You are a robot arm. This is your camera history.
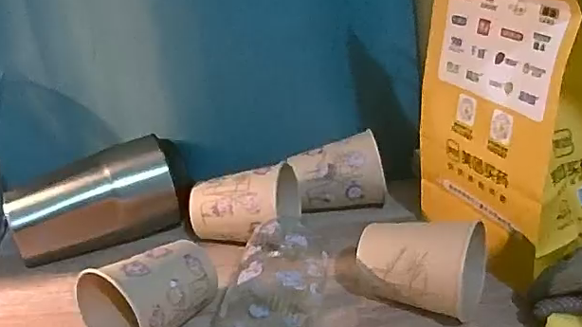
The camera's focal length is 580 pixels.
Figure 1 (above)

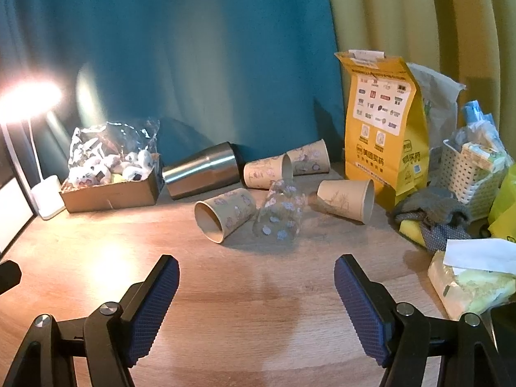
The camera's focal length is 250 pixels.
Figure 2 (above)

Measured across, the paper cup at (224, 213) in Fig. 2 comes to 6 cm.
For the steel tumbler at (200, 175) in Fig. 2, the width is 7 cm.
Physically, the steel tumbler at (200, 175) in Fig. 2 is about 15 cm in length.
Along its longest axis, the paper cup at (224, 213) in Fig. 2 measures 10 cm.
